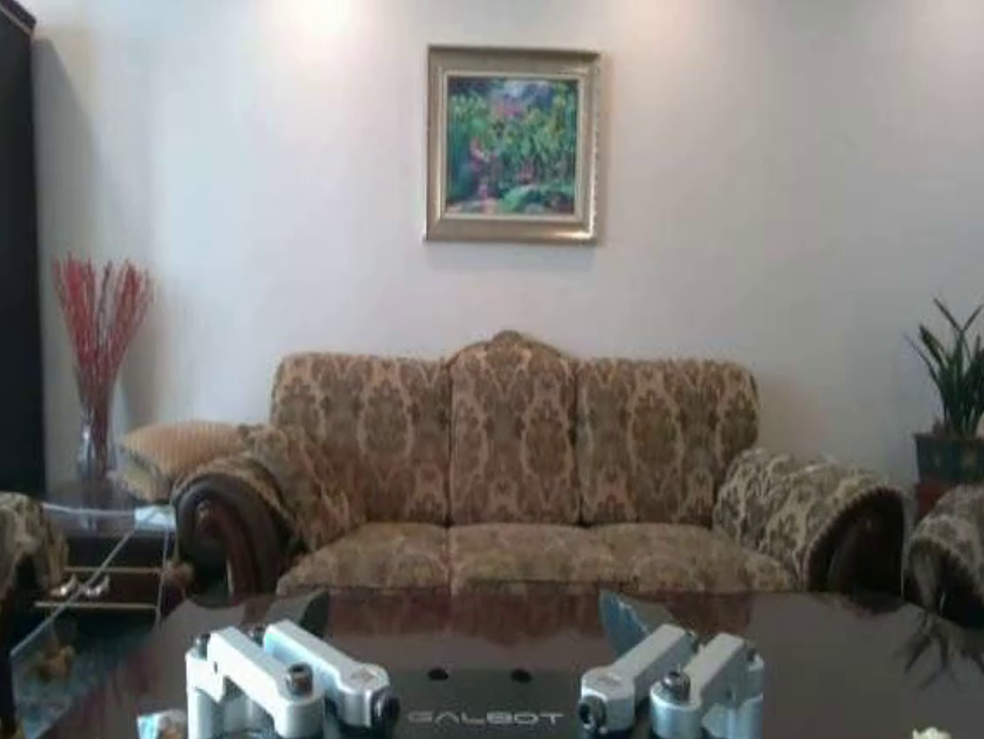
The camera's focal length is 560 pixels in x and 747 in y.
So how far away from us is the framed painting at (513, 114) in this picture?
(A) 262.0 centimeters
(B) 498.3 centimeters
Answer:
(A)
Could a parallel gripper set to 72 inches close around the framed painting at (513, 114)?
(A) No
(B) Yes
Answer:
(B)
